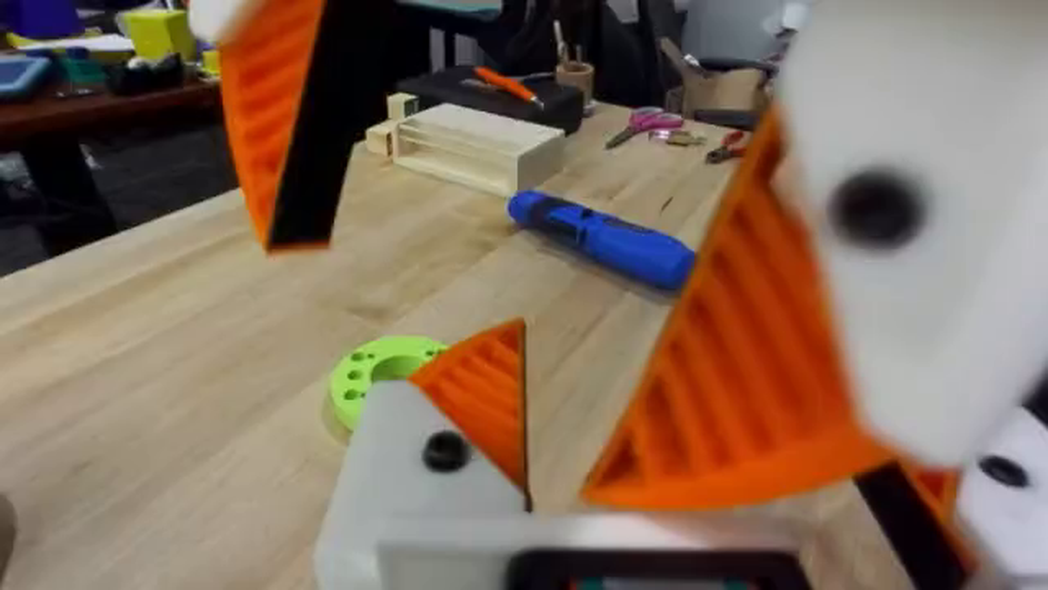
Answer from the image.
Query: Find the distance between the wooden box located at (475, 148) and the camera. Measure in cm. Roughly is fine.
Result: 69
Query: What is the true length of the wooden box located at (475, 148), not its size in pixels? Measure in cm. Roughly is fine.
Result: 24
